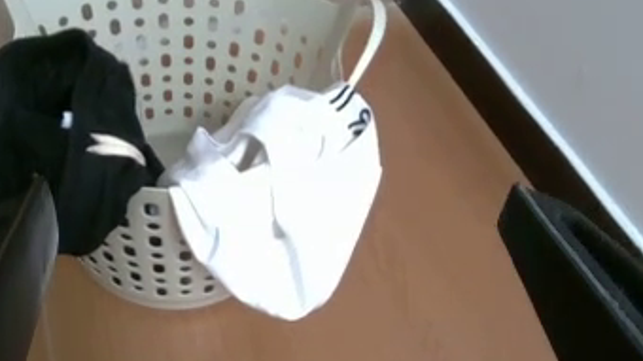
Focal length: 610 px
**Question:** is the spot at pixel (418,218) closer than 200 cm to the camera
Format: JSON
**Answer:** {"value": true}

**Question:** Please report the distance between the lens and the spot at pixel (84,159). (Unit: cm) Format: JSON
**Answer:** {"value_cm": 54.4}

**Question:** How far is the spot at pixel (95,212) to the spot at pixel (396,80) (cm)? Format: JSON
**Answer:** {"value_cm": 82.7}

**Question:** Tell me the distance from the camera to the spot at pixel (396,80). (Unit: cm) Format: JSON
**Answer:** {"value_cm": 125.9}

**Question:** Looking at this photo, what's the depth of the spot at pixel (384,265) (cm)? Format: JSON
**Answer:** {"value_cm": 96.2}

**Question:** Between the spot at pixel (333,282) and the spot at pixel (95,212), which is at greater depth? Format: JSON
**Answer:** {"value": "spot at pixel (333,282)"}

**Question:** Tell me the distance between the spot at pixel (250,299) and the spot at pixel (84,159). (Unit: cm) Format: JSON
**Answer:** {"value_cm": 21.0}

